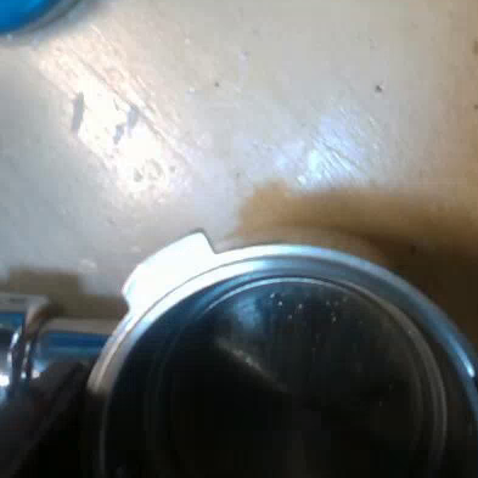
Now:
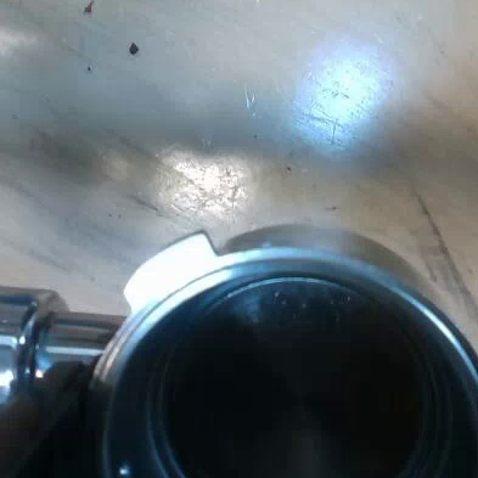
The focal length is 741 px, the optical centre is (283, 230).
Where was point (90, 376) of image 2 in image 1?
on the gripper
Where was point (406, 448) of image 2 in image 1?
moved
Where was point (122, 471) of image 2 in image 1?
on the gripper
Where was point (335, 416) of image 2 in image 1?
moved
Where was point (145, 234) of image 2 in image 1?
out of view
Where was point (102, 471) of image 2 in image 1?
on the gripper
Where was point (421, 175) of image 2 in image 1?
out of view
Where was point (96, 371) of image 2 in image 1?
on the gripper
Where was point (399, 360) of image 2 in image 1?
moved
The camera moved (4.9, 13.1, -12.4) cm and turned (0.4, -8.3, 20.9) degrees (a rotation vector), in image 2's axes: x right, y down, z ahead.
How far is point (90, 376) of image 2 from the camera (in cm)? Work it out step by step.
Same point in image 1: it moves with the camera, so can't triangulate
Depth ≈ 10.2 cm
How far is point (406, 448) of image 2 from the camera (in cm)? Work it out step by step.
Same point in image 1: it moved, so can't triangulate
Depth ≈ 12.6 cm
